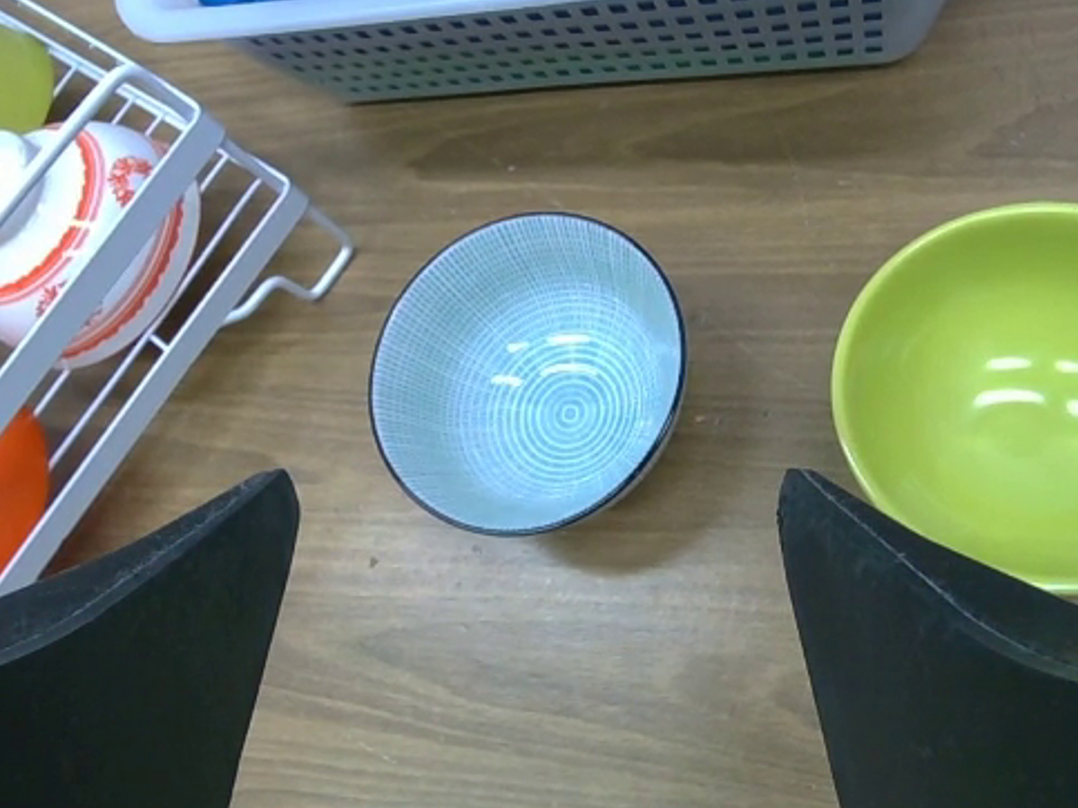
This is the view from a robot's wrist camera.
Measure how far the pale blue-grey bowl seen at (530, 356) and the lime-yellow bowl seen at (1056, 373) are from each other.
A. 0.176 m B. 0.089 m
A.

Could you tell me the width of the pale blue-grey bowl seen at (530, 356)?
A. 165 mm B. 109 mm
B.

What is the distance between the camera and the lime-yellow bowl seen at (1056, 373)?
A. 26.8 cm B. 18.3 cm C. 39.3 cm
A.

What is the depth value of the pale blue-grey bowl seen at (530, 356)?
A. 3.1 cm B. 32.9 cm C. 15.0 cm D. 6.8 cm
B.

